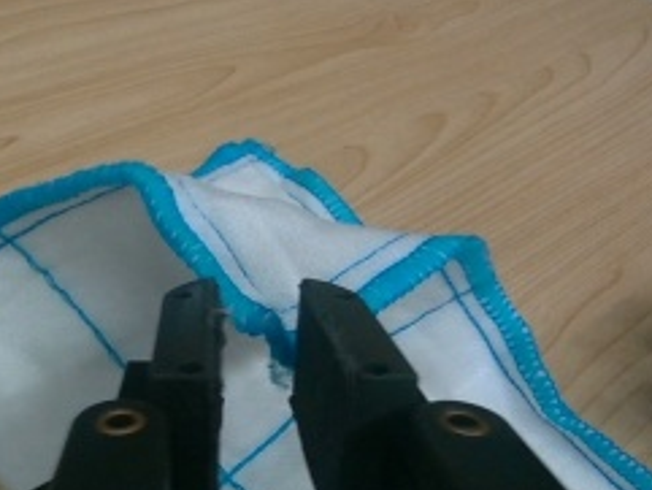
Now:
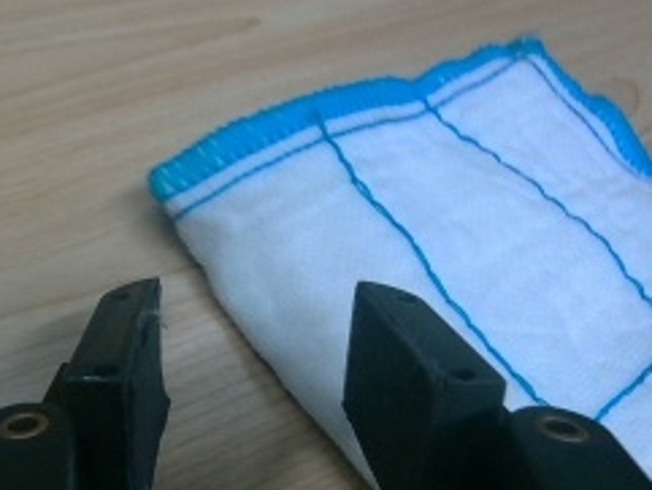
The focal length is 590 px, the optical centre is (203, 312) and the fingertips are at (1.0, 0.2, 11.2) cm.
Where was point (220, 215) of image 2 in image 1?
out of view
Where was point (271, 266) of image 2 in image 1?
out of view
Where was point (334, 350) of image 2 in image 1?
[17, 428]
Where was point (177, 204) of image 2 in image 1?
out of view
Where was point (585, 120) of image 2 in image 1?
[290, 192]
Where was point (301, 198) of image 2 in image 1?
out of view
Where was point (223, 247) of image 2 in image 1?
out of view
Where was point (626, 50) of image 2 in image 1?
[362, 119]
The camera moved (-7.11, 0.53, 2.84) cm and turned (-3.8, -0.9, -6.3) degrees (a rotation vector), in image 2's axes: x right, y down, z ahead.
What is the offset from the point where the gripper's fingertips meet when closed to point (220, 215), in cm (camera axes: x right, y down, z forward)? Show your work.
In image 1: out of view, so can't triangulate
Depth ≈ 12.4 cm
Right of the camera = (x - centre x) · depth / focal length = (220 - 203) · 12.4 / 590 = 0.4 cm
Down from the camera = (y - centre y) · depth / focal length = (215 - 312) · 12.4 / 590 = -2.0 cm
From the fingertips = (right, down, depth) - fingertips = (0.4, -2.0, 12.4) - (1.0, 0.2, 11.2) = (-0.6, -2.2, 1.2) cm
Is that point where the fingertips would close? no
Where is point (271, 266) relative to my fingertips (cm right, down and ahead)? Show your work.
In image 1: out of view, so can't triangulate
Depth ≈ 12.2 cm
Right of the camera = (x - centre x) · depth / focal length = (271 - 203) · 12.2 / 590 = 1.4 cm
Down from the camera = (y - centre y) · depth / focal length = (266 - 312) · 12.2 / 590 = -1.0 cm
From the fingertips = (right, down, depth) - fingertips = (1.4, -1.0, 12.2) - (1.0, 0.2, 11.2) = (0.4, -1.2, 1.0) cm
Is that point where the fingertips would close? maybe
